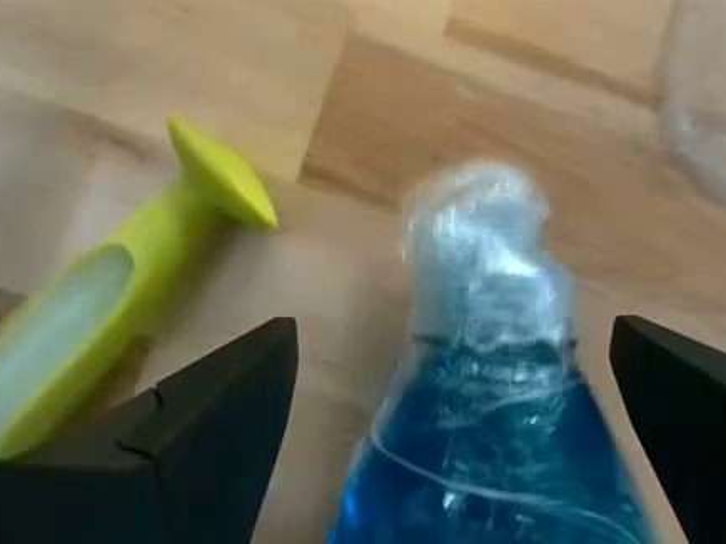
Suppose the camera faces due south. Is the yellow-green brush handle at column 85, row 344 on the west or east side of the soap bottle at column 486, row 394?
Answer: East
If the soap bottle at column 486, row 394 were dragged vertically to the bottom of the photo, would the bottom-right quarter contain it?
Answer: Yes
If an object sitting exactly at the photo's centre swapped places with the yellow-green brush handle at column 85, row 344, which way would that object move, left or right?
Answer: Left
